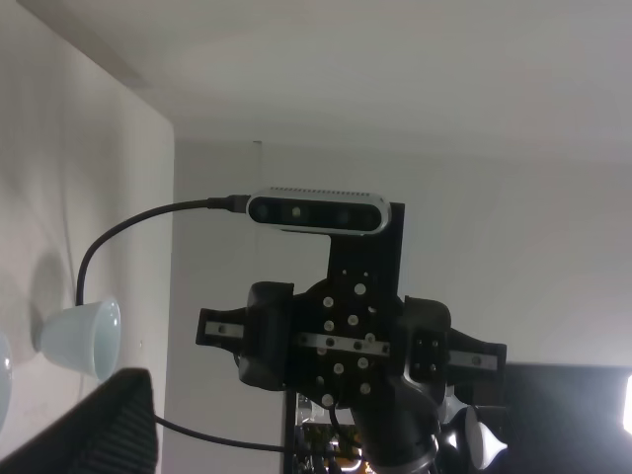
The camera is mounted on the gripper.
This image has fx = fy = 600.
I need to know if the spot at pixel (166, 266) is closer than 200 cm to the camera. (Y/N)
Y
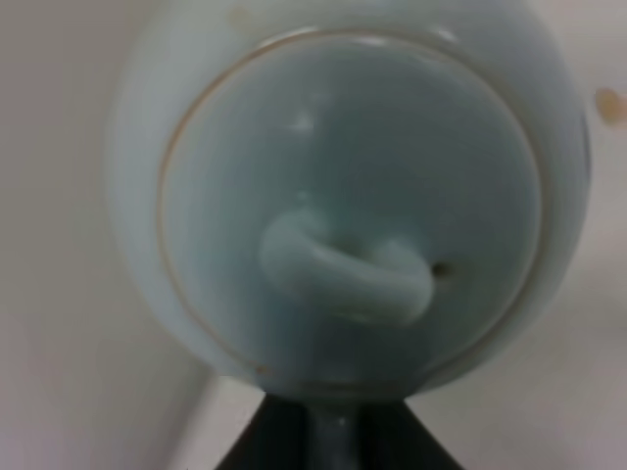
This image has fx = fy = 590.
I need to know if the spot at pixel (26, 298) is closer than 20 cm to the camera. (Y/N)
N
